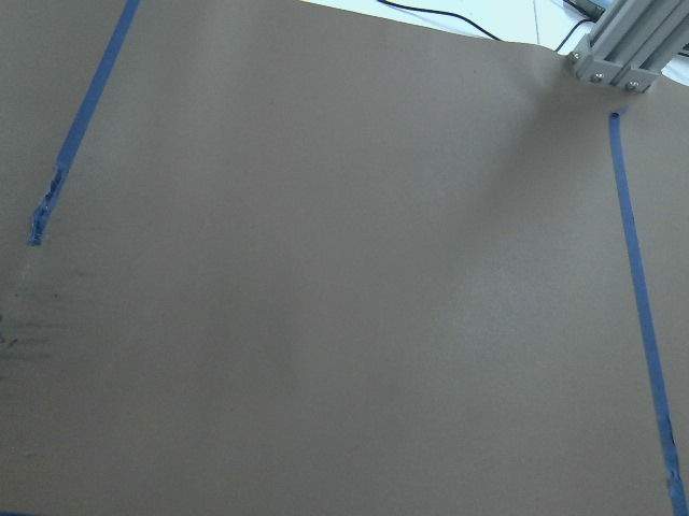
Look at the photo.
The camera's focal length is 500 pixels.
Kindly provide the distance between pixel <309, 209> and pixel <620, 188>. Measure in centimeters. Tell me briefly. The straight-line distance between pixel <309, 209> and pixel <620, 188> is 24.6 centimetres.
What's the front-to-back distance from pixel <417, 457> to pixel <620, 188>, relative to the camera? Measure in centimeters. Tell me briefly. The difference in camera distance, pixel <620, 188> minus pixel <417, 457>, is 11.2 centimetres.
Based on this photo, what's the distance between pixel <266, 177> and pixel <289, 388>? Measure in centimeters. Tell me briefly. In the real scene, pixel <266, 177> and pixel <289, 388> are separated by 14.3 centimetres, point to point.
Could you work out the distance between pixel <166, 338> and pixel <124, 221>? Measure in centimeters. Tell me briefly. Between pixel <166, 338> and pixel <124, 221>, the distance is 8.1 centimetres.
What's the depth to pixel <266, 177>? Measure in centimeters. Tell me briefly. The camera is separated from pixel <266, 177> by 34.2 centimetres.
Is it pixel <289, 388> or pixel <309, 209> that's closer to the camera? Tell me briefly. Of pixel <289, 388> and pixel <309, 209>, the one in front from the camera's view is pixel <289, 388>.
